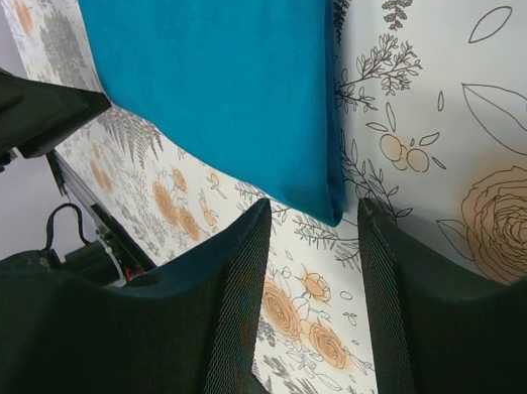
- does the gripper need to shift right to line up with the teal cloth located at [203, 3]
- no
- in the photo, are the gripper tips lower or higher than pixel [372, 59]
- lower
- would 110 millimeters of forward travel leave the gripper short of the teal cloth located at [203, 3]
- no
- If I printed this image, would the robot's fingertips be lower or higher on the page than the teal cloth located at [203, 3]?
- lower
